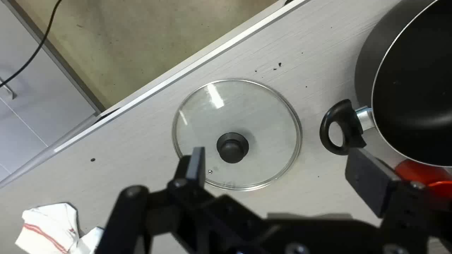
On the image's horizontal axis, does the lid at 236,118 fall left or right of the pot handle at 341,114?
Left.

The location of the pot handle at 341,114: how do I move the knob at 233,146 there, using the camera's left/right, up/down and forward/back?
0.143 meters to the right, then 0.052 meters up, then 0.103 meters back.

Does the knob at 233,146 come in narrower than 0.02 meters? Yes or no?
No.

